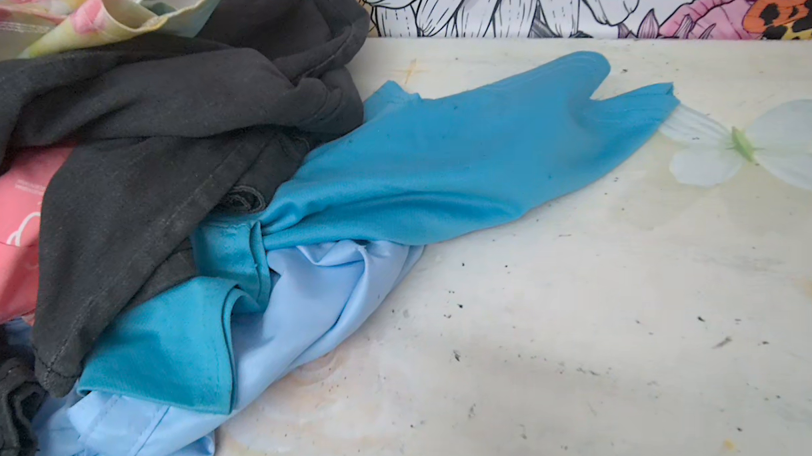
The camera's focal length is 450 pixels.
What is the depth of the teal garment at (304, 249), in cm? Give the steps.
Physical span ≈ 34.9 cm
Opposite edges: (82, 390), (605, 59)
Span in the image = √((605 − 82)² + (390 − 59)²) = 619 px
Distance from the camera = focal length × physical span ÷ span in the image = 450 × 34.9 ÷ 619 = 25.4 cm
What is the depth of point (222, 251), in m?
0.26
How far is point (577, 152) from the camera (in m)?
0.28
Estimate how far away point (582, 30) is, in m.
0.41
